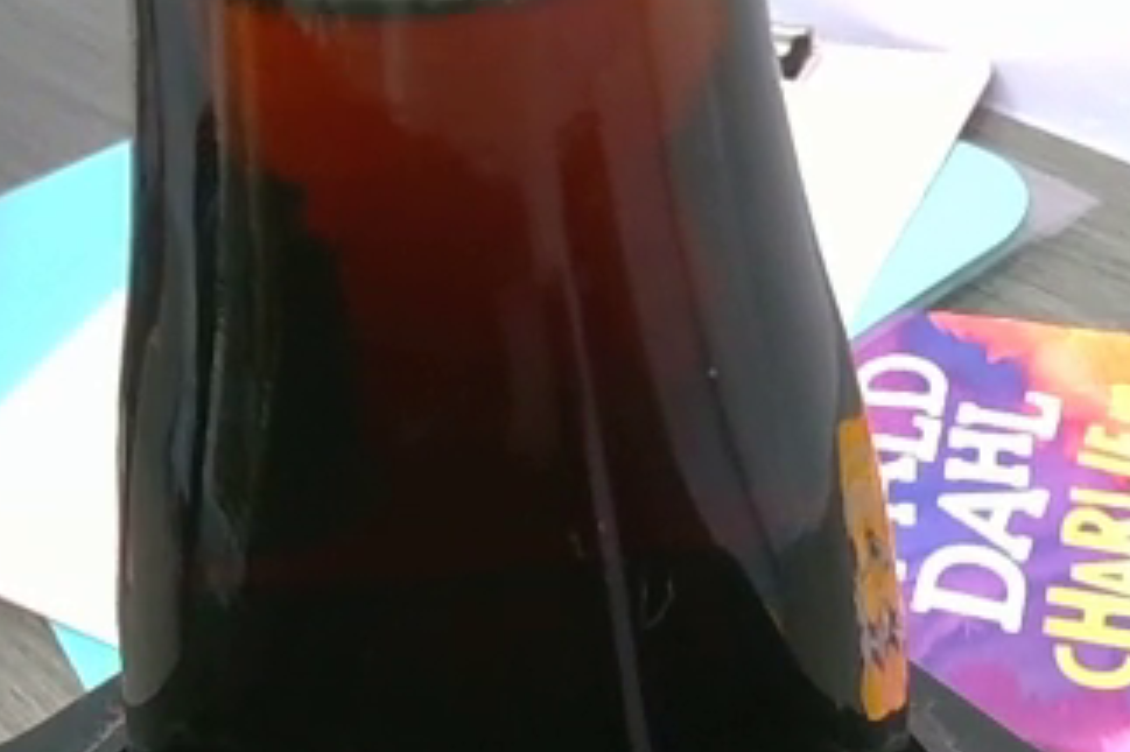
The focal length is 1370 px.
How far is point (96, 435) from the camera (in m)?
0.385
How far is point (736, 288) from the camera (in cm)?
8.2
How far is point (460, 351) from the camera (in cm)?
7.6
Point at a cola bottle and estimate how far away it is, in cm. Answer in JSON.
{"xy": [509, 603], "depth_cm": 8.2}
